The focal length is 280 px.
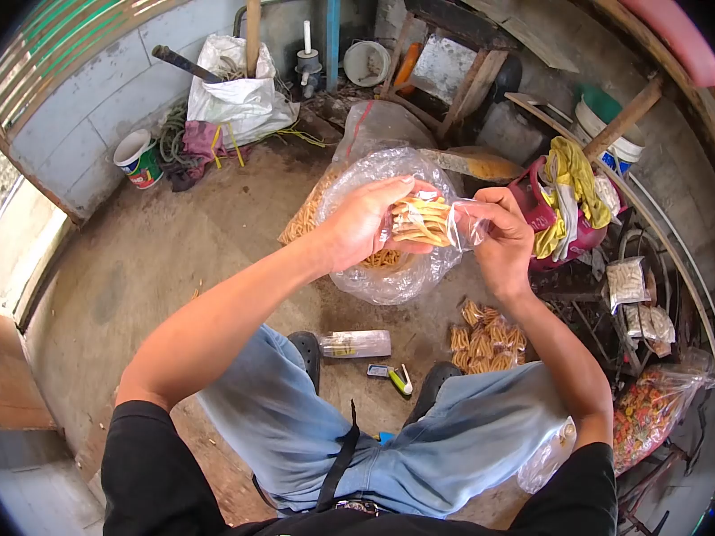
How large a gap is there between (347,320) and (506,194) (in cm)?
59.8

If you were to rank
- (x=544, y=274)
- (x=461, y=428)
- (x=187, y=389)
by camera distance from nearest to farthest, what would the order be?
(x=187, y=389), (x=461, y=428), (x=544, y=274)

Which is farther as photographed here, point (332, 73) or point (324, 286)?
point (332, 73)

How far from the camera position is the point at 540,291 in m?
0.938

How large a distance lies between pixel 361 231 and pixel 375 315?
57.2 centimetres

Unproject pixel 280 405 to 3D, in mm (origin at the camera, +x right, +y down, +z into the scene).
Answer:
(-98, 174, 309)

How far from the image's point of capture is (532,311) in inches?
10.33

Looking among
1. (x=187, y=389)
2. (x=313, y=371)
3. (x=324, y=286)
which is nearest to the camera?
(x=187, y=389)

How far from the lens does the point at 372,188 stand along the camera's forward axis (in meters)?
0.267

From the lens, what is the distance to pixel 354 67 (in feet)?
3.712

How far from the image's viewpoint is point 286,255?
0.249 metres

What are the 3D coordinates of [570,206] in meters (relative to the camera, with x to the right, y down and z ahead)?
(0.531, -0.159, 0.521)

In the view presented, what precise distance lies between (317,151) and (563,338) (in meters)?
0.952

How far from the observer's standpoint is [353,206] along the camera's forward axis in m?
0.250

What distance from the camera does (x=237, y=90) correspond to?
2.179ft

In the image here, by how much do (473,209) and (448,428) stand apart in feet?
1.108

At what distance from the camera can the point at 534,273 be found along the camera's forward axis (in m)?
0.929

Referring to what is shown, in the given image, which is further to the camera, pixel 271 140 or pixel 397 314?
pixel 271 140

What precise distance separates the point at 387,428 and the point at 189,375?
634 millimetres

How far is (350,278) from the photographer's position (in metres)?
0.608

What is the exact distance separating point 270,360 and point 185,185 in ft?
2.818

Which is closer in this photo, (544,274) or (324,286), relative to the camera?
(324,286)

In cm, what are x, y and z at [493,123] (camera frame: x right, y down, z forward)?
(56.8, -61.2, 92.8)
